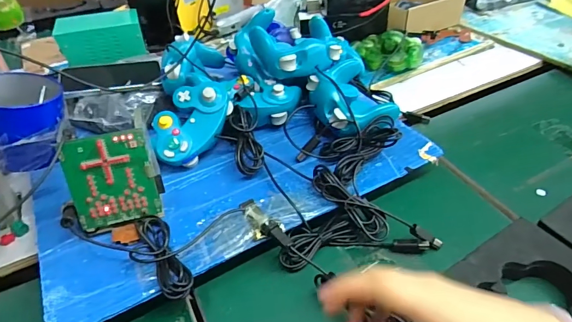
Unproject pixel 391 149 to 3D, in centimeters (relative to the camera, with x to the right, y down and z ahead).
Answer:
(15.3, -1.7, 56.4)

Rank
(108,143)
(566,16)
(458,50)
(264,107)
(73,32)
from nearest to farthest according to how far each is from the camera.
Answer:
(108,143)
(264,107)
(73,32)
(458,50)
(566,16)

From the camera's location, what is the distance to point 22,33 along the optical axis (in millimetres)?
1003

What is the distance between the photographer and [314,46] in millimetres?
596

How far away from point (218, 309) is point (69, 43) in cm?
61.3

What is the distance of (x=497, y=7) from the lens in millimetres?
1062

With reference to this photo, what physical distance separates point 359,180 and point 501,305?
265 millimetres

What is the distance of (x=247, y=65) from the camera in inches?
25.14

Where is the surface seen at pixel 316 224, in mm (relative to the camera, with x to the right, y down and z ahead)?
(38, 79, 486)

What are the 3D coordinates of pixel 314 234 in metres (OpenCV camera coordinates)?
(0.035, 0.089, 0.474)

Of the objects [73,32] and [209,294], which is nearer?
[209,294]

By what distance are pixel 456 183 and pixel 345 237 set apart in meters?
0.187

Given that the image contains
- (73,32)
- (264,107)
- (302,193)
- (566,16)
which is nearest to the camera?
(302,193)

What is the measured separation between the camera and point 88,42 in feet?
2.495

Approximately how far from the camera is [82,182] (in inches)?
16.93

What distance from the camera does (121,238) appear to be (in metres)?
0.448

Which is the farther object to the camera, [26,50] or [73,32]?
[26,50]

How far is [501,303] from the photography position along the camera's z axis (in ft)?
0.889

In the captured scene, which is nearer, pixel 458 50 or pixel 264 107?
pixel 264 107

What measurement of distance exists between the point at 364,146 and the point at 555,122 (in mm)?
393

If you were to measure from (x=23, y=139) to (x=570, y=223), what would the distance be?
0.629m

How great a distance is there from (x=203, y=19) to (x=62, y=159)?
56.4cm

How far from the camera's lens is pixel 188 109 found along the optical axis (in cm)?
54.2
